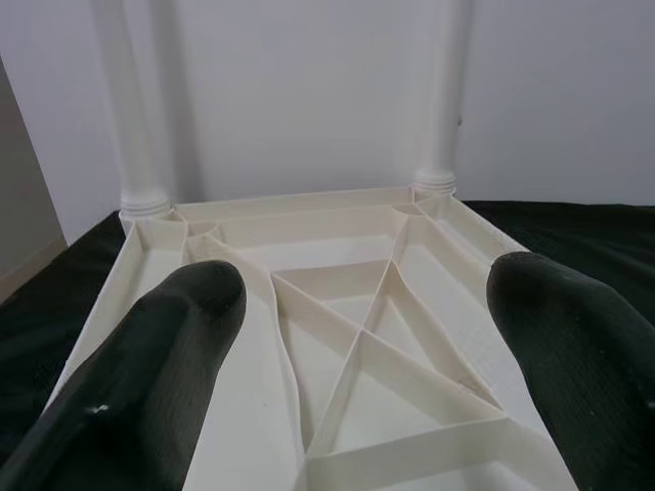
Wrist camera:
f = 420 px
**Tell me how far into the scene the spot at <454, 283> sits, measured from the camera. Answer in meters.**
0.377 meters

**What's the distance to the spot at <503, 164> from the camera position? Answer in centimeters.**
52.2 centimeters

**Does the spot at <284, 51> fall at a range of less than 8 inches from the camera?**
No

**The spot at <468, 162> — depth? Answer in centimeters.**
52.4 centimeters

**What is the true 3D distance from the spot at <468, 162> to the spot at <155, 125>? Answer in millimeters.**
395 millimeters

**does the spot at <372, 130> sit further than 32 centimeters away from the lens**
Yes

